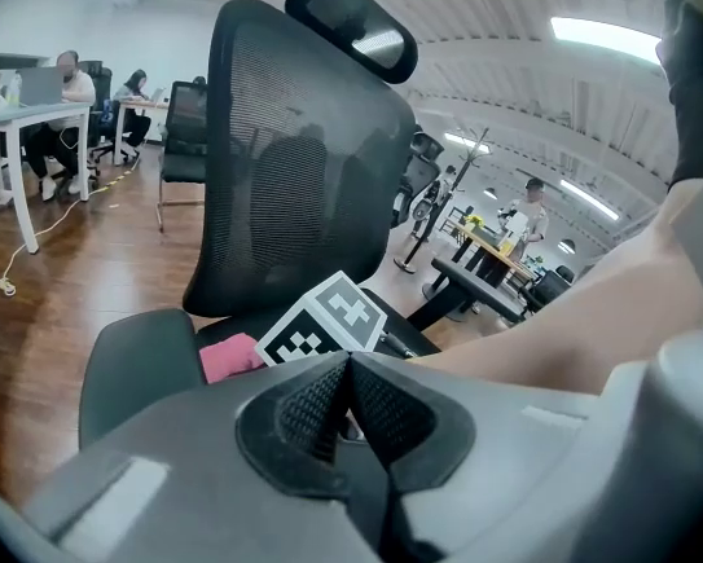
viewer distance to the spot at x=443, y=330	1504 millimeters.
viewer distance to the black office chair located at x=303, y=154	270 millimeters.
viewer distance to the spot at x=376, y=96	309 millimeters.
viewer distance to the spot at x=400, y=189	1459 millimeters.
viewer distance to the spot at x=424, y=311	507 millimeters.
viewer distance to the spot at x=264, y=207	265 millimeters.
